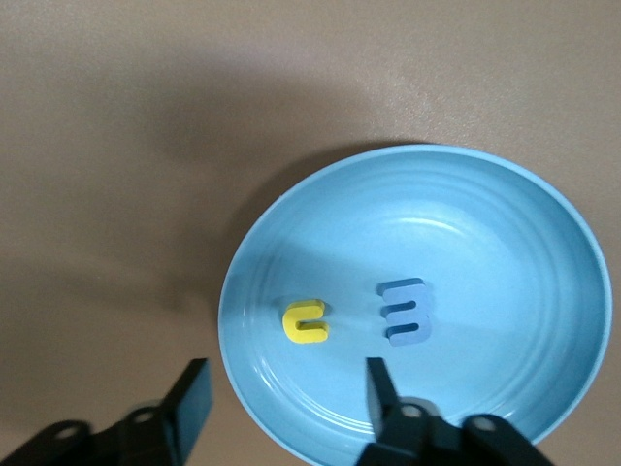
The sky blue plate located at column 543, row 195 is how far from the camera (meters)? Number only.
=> 0.170
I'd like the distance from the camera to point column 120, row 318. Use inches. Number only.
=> 8.8
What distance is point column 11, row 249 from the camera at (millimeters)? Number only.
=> 212
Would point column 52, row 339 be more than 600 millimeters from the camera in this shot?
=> No
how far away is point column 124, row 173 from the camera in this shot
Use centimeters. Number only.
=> 19.7
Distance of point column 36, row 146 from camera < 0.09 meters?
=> No
